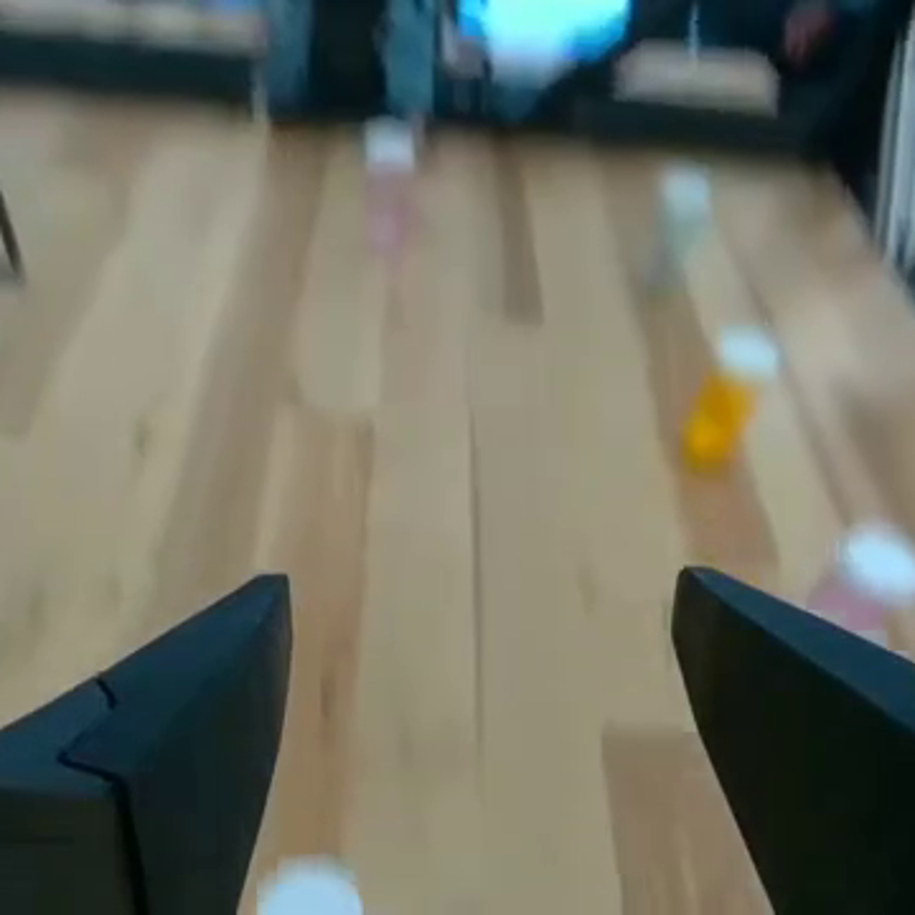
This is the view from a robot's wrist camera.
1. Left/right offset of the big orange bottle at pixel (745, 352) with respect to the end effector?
Should be 13.6 centimetres to the right.
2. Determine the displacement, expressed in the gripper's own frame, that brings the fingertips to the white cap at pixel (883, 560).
Shift 15.3 centimetres to the right, 7.1 centimetres down and 15.7 centimetres forward.
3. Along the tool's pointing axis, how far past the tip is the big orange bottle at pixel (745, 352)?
Looks like 25.6 centimetres.
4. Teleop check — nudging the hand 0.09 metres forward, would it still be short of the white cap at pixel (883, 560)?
Yes.
